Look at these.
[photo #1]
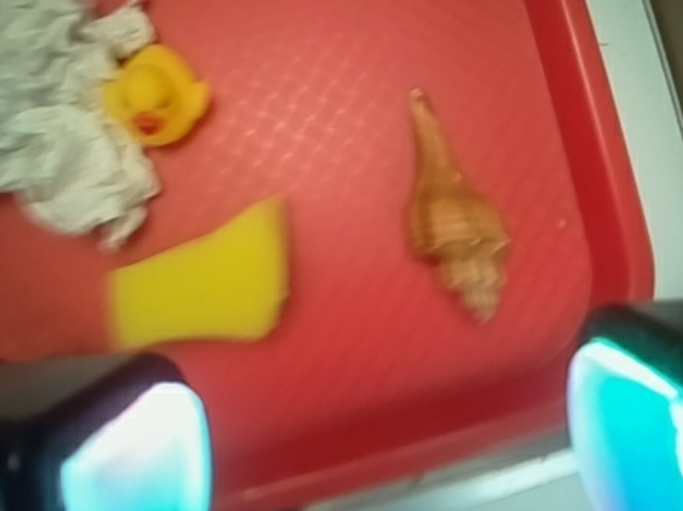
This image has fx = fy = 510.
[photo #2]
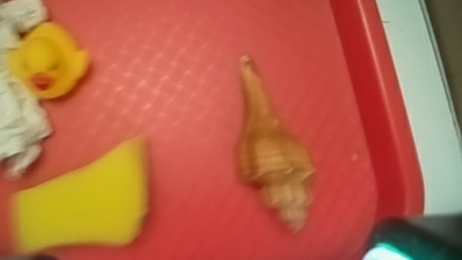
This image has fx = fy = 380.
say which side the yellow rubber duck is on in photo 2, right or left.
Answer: Left.
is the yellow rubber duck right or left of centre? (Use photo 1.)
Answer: Left.
